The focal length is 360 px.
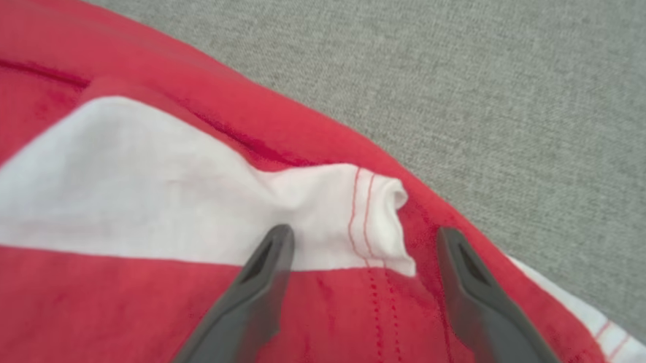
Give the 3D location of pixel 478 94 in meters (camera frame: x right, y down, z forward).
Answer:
(0.053, -0.029, 0.121)

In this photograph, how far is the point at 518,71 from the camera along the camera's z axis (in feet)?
0.40

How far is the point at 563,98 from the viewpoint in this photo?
0.382 ft

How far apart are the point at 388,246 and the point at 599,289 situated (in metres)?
0.06

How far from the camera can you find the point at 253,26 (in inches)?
5.65

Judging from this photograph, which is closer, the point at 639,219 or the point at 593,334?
the point at 593,334

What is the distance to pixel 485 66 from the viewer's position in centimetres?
12.4

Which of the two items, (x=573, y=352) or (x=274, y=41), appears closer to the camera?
(x=573, y=352)

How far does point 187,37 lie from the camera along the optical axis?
0.478 ft

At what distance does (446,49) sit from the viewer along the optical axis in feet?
0.42

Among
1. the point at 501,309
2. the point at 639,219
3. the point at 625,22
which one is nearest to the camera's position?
the point at 501,309

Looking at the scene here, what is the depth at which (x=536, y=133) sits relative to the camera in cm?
11.3

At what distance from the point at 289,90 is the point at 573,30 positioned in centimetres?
10.5

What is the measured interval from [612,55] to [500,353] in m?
0.12

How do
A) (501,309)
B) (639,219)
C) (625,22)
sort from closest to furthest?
(501,309) → (639,219) → (625,22)

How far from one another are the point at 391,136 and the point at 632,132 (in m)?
0.08

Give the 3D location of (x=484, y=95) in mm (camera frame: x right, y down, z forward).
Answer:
(55, -29, 120)

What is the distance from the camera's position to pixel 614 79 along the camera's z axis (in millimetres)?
117

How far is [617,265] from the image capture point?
0.312ft

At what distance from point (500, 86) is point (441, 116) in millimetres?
24

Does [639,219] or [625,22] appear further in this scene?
[625,22]

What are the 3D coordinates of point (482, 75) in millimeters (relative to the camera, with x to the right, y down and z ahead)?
(55, -37, 123)

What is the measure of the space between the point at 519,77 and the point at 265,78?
0.09 meters
